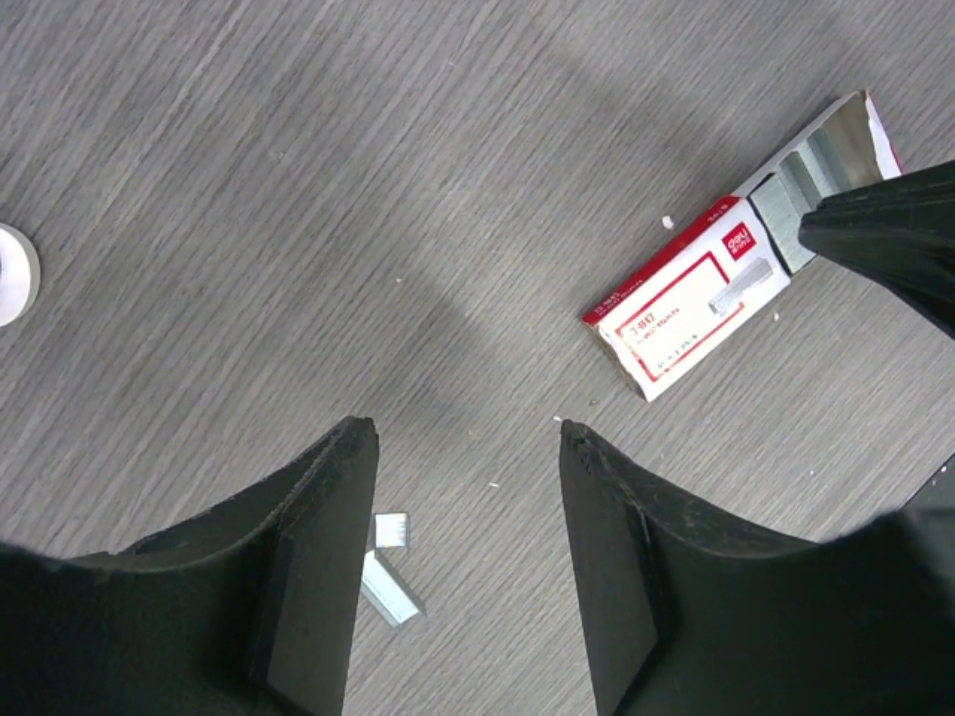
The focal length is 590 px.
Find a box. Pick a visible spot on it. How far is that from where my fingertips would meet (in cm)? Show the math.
Where the fingertips would meet: pixel (465, 433), depth ≈ 14.9 cm
Box: pixel (737, 254), depth ≈ 20.1 cm
Ahead = object depth - fingertip depth = 20.1 - 14.9 = 5.2 cm
Right of the fingertips ≈ 9.3 cm
Down from the fingertips ≈ -5.5 cm
Distance = √(ahead² + right² + down²) = √(5.2² + 9.3² + (-5.5)²) = 12.0 cm
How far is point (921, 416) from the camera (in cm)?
25.9
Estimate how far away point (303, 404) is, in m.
0.196
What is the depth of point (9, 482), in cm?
18.3
